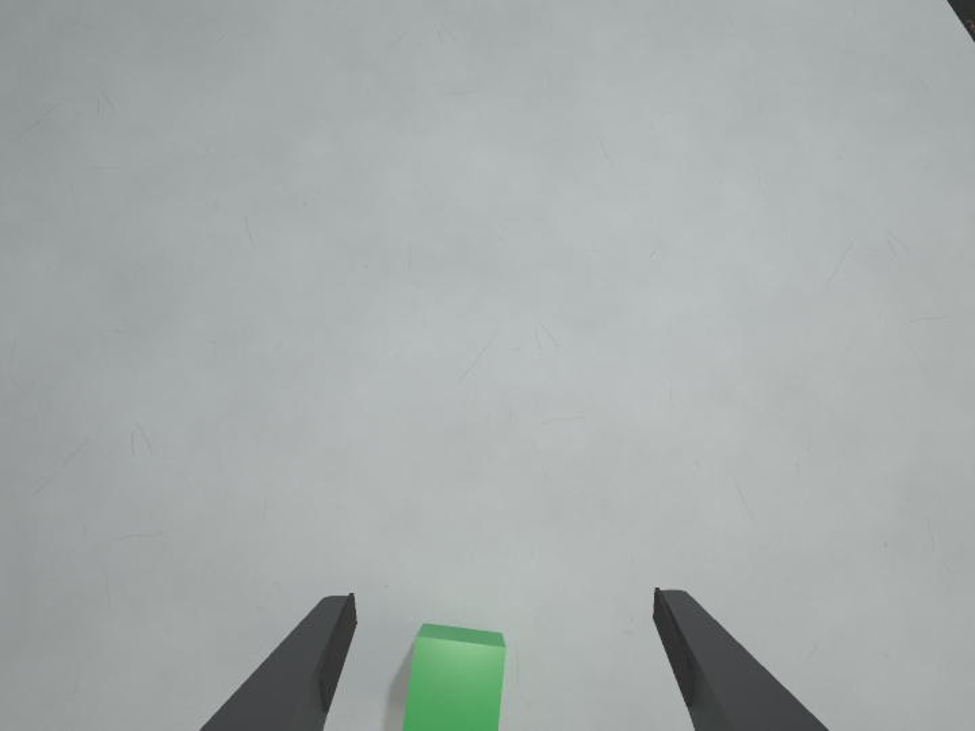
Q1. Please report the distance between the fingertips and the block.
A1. Approximately 3.1 inches.

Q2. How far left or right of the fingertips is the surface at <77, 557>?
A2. Left: 6.2 inches.

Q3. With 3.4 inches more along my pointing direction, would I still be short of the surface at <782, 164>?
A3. Yes.

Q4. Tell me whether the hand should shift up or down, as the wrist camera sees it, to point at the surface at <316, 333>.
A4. Up.

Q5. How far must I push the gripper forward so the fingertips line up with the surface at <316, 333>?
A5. Approximately 5.3 inches.

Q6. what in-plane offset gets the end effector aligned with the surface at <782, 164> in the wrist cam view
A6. Right: 5.3 inches, then up: 3.8 inches.

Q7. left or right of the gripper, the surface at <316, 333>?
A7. Left.

